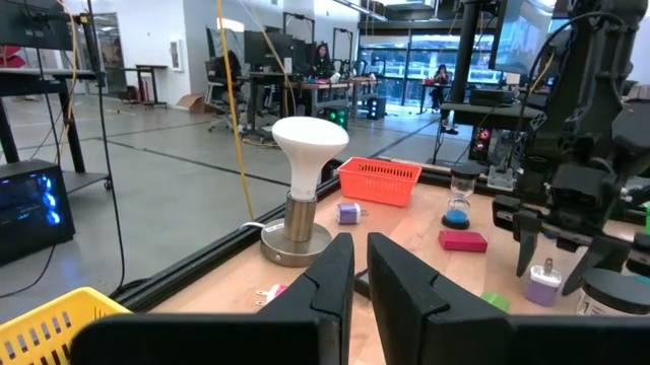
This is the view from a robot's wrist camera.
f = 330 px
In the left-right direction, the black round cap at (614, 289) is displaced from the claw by 20 cm to the right.
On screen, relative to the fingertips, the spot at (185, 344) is lower.
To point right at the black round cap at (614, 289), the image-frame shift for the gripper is down.
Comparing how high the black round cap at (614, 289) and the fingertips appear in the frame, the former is lower.
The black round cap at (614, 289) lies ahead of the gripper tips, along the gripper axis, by 10 cm.
